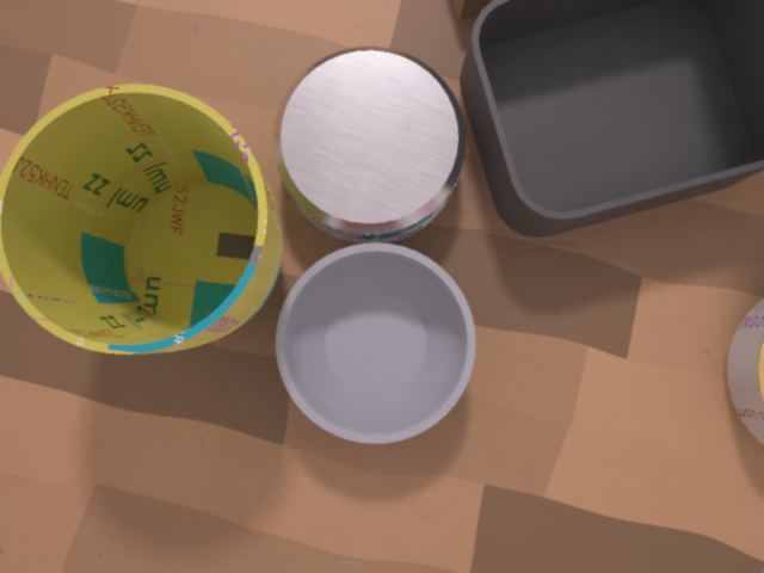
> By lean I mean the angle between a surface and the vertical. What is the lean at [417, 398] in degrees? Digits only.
41
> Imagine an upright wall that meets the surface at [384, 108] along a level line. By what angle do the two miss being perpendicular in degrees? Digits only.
0
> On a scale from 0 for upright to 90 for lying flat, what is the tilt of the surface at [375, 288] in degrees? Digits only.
53
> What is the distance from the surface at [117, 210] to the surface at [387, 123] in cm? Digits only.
12.5
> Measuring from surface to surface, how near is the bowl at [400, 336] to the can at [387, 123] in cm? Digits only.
0.4
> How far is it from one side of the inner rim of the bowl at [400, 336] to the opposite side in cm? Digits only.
7.7
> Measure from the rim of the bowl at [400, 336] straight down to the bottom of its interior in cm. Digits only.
2.9
